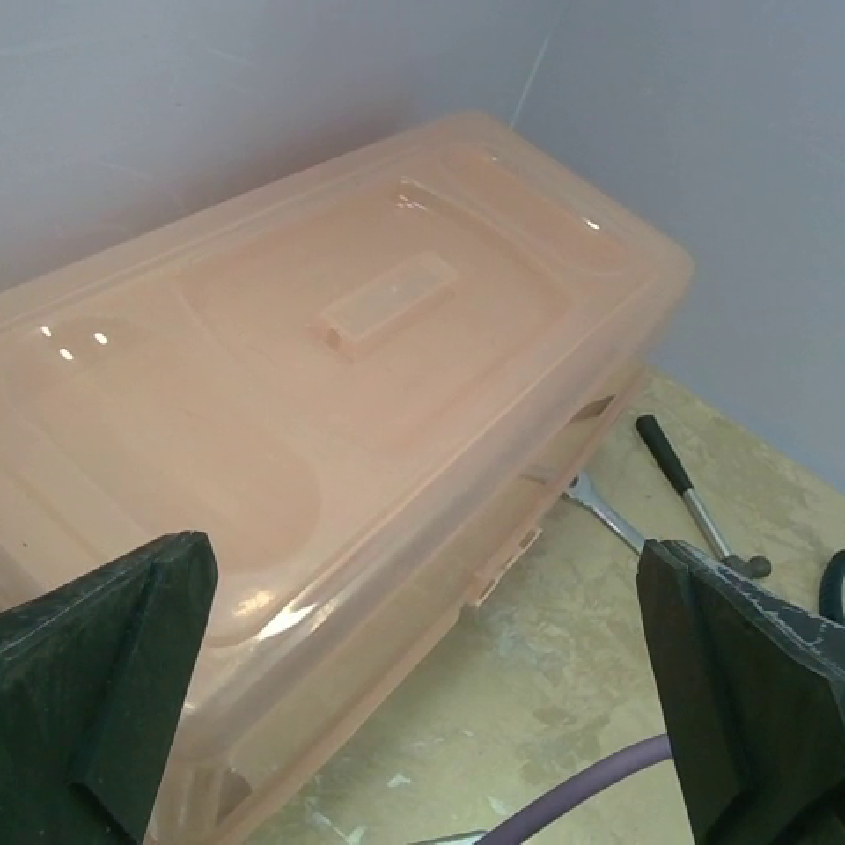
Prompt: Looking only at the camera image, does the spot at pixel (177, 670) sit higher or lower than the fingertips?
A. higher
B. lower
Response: B.

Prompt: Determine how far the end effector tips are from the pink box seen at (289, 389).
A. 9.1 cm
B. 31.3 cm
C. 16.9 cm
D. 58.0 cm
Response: C.

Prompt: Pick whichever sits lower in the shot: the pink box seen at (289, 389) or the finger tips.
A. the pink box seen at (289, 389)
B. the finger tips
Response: B.

